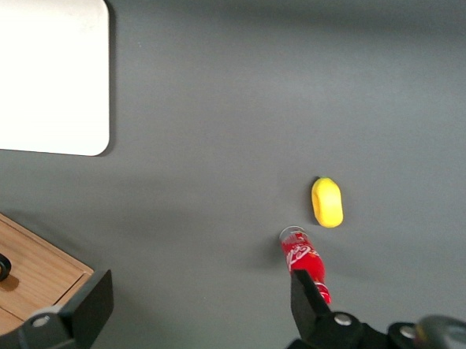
In the pointing direction, the distance still to close between the jaws and the bottle is 27.9 cm.
Measured left/right from the fingertips, the bottle sits 13.3 cm right.
The lateral correction needed for the lemon is to the right.
Projected onto the approach axis, the distance from the fingertips to the lemon comes to 33.4 cm.
